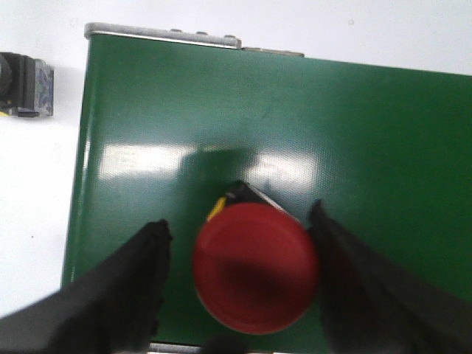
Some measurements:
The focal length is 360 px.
I'm curious how wide the red button at (256, 276) is. Report lengths in cm.
approx. 3.8 centimetres

Compute the depth of the red button at (256, 276) in camera coordinates. Report lengths in cm.
approx. 10.8 centimetres

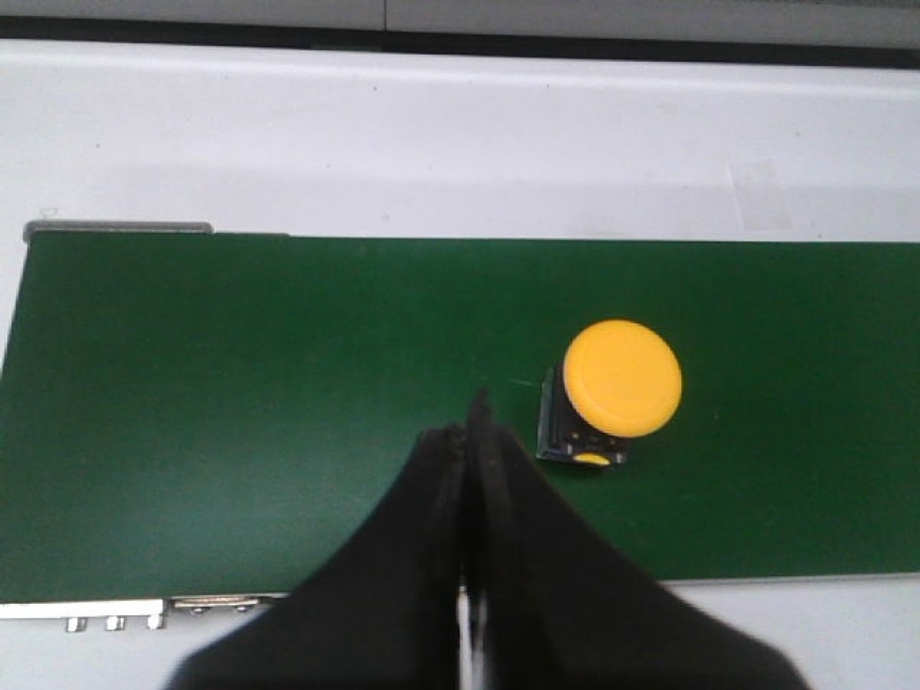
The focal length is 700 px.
I'm curious how wide the yellow button at (621, 373) is. Report lengths in cm.
approx. 4.0 centimetres

Compute the depth of the yellow button at (621, 373) in camera coordinates. Report lengths in cm.
approx. 24.4 centimetres

